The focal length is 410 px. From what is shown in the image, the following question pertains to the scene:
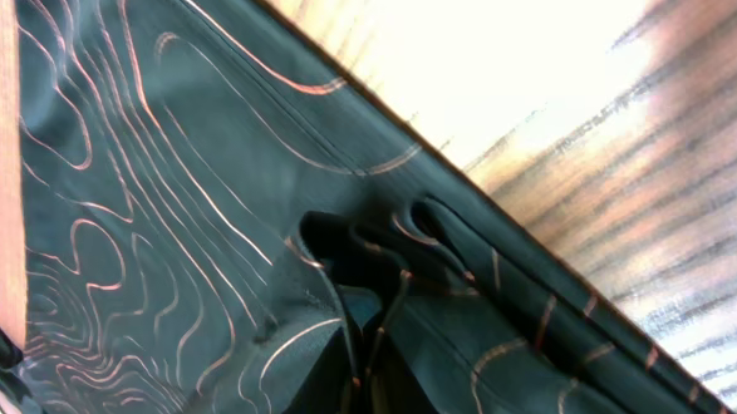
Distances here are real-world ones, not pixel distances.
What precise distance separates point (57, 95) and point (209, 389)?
15.3 cm

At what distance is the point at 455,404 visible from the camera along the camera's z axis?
0.393 ft

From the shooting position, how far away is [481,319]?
0.344 ft

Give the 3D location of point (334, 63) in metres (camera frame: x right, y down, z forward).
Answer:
(-0.008, -0.035, 0.098)

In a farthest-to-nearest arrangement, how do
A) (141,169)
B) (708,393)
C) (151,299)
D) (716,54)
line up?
(151,299) → (141,169) → (708,393) → (716,54)

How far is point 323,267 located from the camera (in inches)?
5.00

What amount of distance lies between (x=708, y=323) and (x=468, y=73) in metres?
0.067

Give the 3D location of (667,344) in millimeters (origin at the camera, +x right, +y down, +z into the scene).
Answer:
(61, 28, 85)

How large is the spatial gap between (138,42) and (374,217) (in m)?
0.100

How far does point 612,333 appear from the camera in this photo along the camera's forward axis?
3.52 inches

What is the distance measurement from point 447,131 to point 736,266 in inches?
2.29

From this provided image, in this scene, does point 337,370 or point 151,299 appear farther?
point 151,299

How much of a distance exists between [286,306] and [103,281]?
0.143 meters

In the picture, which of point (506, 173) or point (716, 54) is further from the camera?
point (506, 173)

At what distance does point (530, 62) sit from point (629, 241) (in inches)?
1.59

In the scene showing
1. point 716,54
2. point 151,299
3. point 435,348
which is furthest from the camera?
point 151,299

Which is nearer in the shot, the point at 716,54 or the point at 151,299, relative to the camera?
the point at 716,54

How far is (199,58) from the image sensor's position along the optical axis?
122 millimetres

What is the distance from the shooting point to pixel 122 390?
0.276 m

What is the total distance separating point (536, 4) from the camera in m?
0.073

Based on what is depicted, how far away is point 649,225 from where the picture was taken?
0.078m

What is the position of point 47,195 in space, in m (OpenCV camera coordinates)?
(-0.178, -0.007, 0.219)

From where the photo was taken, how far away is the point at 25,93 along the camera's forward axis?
0.186 metres
